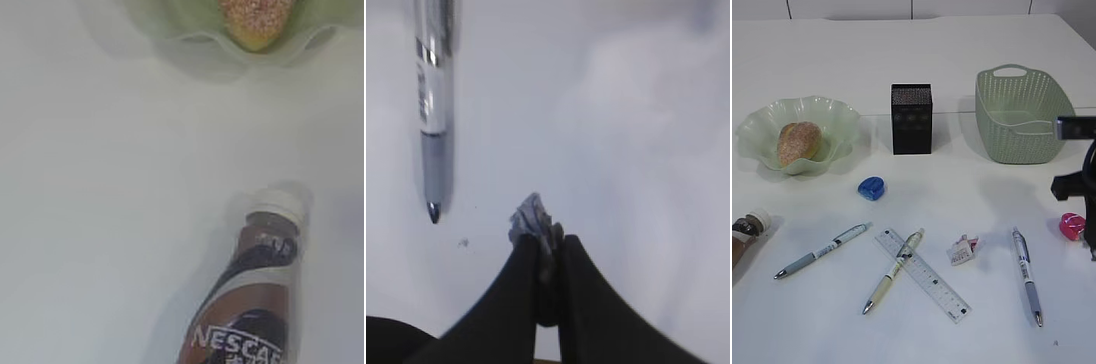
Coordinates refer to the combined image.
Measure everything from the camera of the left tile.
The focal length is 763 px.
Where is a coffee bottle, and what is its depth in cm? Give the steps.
Position in the image: (235, 350)
Edges: (193, 318), (292, 350)
Apparent size = √((292 − 193)² + (350 − 318)²) = 104 px
True size ≈ 5.7 cm
Distance = focal length × true size ÷ apparent size = 763 × 5.7 ÷ 104 = 41.8 cm
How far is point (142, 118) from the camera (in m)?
0.493
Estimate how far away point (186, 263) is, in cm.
46.7
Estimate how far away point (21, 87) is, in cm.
49.8
